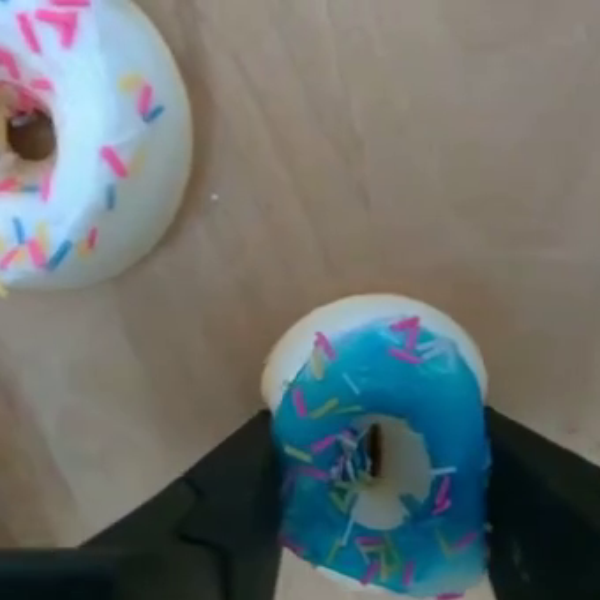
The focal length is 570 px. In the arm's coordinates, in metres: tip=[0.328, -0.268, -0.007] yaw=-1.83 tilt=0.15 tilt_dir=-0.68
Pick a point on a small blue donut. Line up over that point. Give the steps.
Small blue donut: pixel (376, 459)
Going straight down, the gripper lands at: (367, 419)
Gap right in the image ≈ -0.001 m
Gap up in the image ≈ 0.000 m
Image right, in the arm's axes = (cos(yaw), sin(yaw)) = (cos(-1.83), sin(-1.83)) = (-0.256, -0.967)
Image up, in the arm's axes = (-sin(yaw), cos(yaw)) = (0.967, -0.256)
Move = gap right × image right + gap up × image up = -0.001 × (-0.256, -0.967) + 0.000 × (0.967, -0.256) = (0.000, 0.001) m
Target = tip + move = (0.328, -0.268) + (0.000, 0.001) = (0.328, -0.267) m
Length of the move = √(0.000² + 0.001²) = 0.001 m
Lined up before the move (within 0.02 m)? 0.001 < 0.02, so yes
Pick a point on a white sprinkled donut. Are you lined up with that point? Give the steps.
White sprinkled donut: pixel (2, 140)
Going straight down, the gripper lands at: (367, 419)
Gap right in the image ≈ -0.059 m
Gap up in the image ≈ 0.051 m
Image right, in the arm's axes = (cos(yaw), sin(yaw)) = (cos(-1.83), sin(-1.83)) = (-0.256, -0.967)
Image up, in the arm's axes = (-sin(yaw), cos(yaw)) = (0.967, -0.256)
Move = gap right × image right + gap up × image up = -0.059 × (-0.256, -0.967) + 0.051 × (0.967, -0.256) = (0.064, 0.044) m
Target = tip + move = (0.328, -0.268) + (0.064, 0.044) = (0.392, -0.224) m
Length of the move = √(0.064² + 0.044²) = 0.078 m
Lined up (within 0.02 m)? 0.078 ≥ 0.02, so no
